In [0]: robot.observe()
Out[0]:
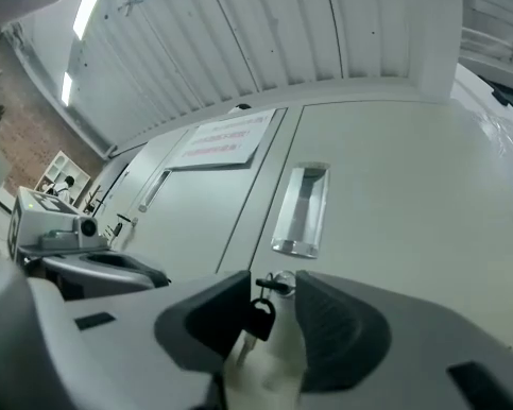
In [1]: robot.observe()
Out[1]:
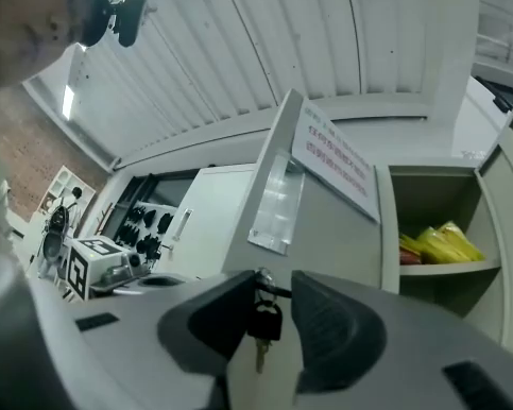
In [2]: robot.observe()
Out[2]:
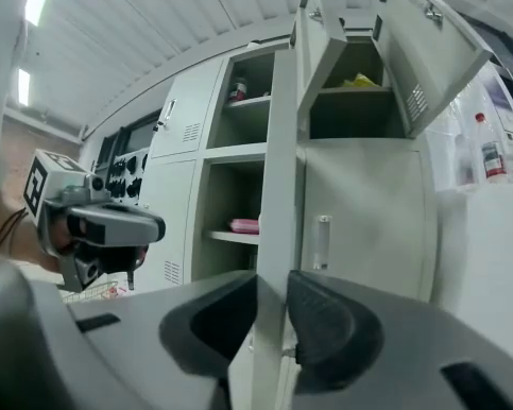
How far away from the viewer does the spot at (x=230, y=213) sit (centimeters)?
about 59.3 cm

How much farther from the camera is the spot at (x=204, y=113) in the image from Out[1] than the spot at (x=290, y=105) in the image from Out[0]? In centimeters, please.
134.1 cm

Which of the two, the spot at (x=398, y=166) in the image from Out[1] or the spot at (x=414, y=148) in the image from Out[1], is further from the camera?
the spot at (x=414, y=148) in the image from Out[1]

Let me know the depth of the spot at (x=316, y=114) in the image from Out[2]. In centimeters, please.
about 46.9 cm

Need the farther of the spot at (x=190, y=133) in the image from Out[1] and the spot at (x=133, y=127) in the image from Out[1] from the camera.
the spot at (x=133, y=127) in the image from Out[1]

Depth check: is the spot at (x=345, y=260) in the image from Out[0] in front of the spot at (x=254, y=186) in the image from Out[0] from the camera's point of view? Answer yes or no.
yes

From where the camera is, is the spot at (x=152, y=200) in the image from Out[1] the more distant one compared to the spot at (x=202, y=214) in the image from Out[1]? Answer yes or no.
yes

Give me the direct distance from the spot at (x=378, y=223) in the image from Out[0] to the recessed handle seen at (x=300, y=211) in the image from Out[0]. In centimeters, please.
about 6.8 cm

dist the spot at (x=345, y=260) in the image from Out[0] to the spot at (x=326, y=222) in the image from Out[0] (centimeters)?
about 3.6 cm

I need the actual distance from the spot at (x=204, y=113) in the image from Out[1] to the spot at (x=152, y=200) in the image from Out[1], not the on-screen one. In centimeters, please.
about 173.7 cm

